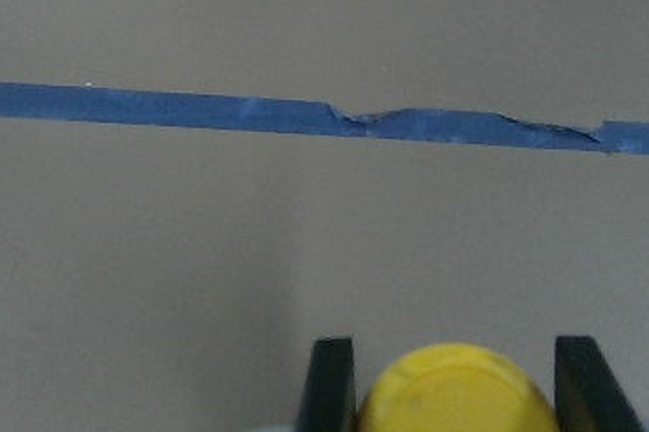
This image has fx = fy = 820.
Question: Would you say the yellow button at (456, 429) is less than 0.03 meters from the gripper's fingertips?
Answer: yes

